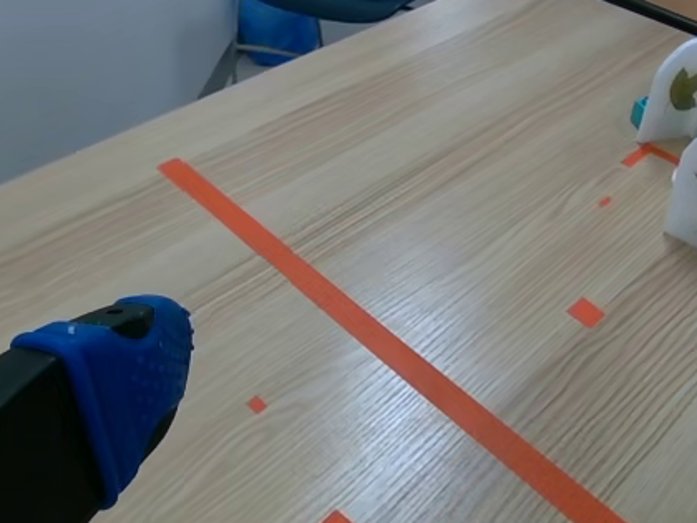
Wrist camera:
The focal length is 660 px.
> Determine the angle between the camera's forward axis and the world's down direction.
45 degrees
